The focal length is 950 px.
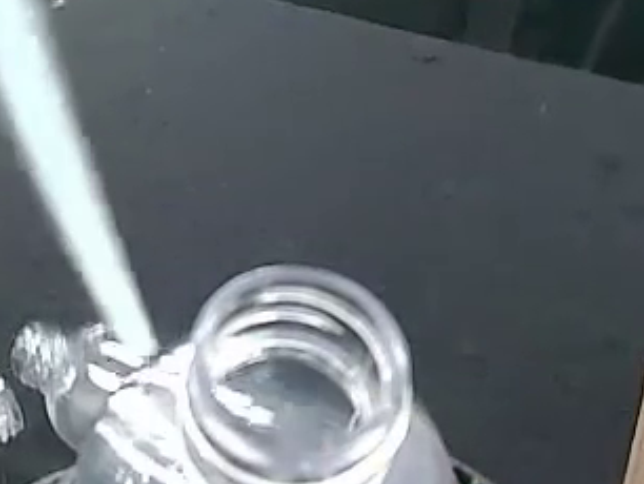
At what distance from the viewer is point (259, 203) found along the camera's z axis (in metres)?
0.35

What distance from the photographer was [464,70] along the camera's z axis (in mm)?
417

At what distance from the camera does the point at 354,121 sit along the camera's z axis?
389mm

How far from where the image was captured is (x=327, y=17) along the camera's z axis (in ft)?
1.46

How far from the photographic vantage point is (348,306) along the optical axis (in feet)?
0.33

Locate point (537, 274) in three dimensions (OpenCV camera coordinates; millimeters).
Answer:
(73, 11, 333)

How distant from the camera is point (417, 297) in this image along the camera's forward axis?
12.68 inches

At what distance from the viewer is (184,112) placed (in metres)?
0.39

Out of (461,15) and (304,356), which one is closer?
(304,356)

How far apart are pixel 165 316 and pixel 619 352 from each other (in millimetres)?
145

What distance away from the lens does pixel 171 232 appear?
33.6cm

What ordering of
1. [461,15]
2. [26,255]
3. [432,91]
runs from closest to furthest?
[26,255] < [432,91] < [461,15]

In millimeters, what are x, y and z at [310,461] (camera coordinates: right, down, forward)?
(-1, 22, 95)

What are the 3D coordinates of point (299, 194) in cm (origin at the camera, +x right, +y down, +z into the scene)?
(-0.8, -1.7, 35.5)

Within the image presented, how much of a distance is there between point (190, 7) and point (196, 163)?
113 millimetres

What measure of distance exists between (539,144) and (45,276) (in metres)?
0.20

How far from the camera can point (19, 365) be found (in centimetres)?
28.7

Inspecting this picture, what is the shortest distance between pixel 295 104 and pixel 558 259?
12.5 centimetres

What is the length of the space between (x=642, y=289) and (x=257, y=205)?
0.442ft

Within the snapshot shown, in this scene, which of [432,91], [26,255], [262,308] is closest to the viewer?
[262,308]

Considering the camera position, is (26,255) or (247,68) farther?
(247,68)

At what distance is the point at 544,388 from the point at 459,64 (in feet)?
0.57

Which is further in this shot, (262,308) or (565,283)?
(565,283)
